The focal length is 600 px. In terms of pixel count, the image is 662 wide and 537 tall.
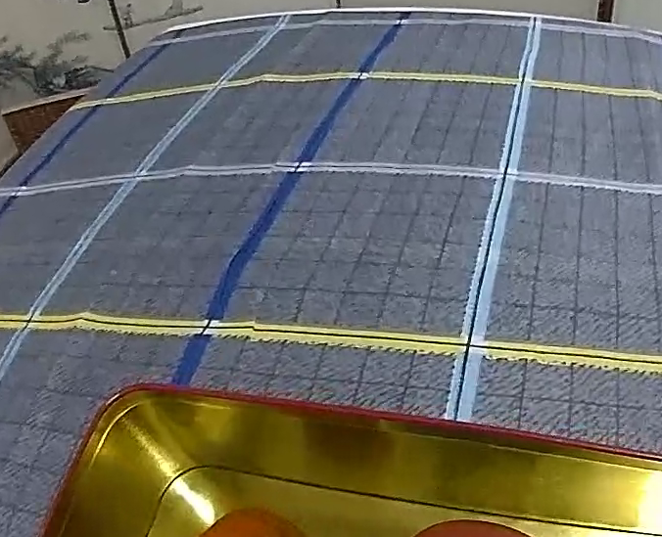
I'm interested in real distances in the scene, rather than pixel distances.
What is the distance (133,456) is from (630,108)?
32.3cm

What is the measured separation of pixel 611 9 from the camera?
2.322ft

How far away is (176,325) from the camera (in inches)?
9.71

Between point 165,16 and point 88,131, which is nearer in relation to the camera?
point 88,131

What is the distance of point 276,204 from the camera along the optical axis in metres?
0.295

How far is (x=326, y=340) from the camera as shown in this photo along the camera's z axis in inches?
8.83

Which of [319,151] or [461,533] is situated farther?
[319,151]

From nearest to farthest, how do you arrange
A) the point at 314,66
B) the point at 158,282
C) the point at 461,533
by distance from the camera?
the point at 461,533 < the point at 158,282 < the point at 314,66

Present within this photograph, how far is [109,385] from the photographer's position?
0.230 meters

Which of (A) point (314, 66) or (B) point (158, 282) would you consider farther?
(A) point (314, 66)

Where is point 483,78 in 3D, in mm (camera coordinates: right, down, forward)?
(90, -125, 367)

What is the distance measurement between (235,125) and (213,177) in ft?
0.188

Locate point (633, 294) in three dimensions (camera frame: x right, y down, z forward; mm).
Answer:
(117, 7, 216)

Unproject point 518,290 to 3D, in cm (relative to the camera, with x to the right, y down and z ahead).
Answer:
(7.3, 0.7, 22.7)

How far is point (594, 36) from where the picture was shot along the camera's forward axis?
0.413 meters

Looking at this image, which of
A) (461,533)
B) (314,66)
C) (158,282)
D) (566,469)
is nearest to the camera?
(461,533)

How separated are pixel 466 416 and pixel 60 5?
1.408m

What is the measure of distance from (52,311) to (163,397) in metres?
0.149

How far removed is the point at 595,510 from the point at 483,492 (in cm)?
3.2

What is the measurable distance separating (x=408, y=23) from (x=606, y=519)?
415 millimetres

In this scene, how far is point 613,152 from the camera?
291 mm

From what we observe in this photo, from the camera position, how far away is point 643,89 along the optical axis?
0.343m

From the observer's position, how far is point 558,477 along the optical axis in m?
0.132
